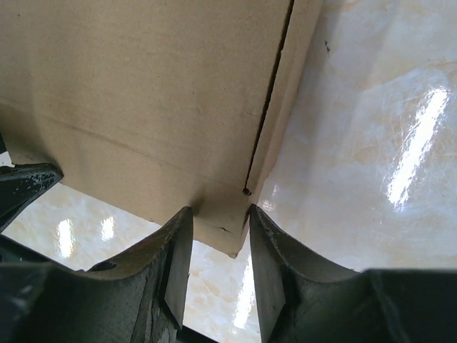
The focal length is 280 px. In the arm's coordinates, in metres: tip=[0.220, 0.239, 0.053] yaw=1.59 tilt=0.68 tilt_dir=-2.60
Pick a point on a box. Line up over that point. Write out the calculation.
Box: pixel (158, 101)
Where the gripper would land: (221, 211)
Gap right in the image ≈ -0.028 m
Gap up in the image ≈ 0.057 m
Image right, in the arm's axes = (cos(yaw), sin(yaw)) = (cos(1.59), sin(1.59)) = (-0.019, 1.000)
Image up, in the arm's axes = (-sin(yaw), cos(yaw)) = (-1.000, -0.019)
Move = gap right × image right + gap up × image up = -0.028 × (-0.019, 1.000) + 0.057 × (-1.000, -0.019) = (-0.056, -0.029) m
Target = tip + move = (0.220, 0.239) + (-0.056, -0.029) = (0.164, 0.210) m
Distance to move = √((-0.056)² + (-0.029)²) = 0.063 m
Lined up to begin with (within 0.02 m)? 0.063 ≥ 0.02, so no
